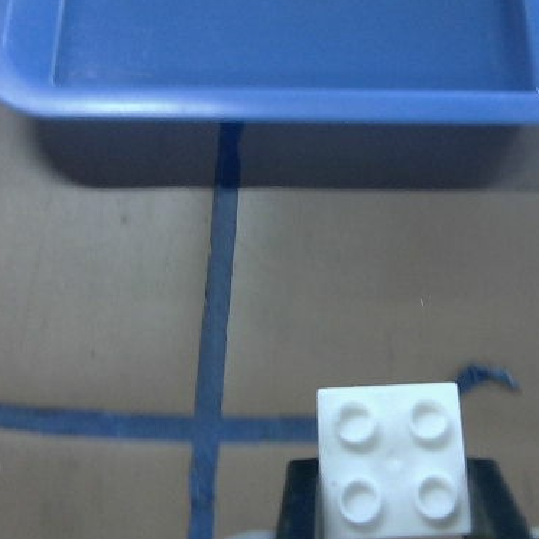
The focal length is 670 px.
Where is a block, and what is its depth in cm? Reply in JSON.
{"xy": [389, 440], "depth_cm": 14.7}
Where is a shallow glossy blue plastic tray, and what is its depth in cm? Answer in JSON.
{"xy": [379, 18], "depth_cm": 32.2}
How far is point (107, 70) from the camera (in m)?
0.303
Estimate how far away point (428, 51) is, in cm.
31.7
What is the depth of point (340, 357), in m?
0.264
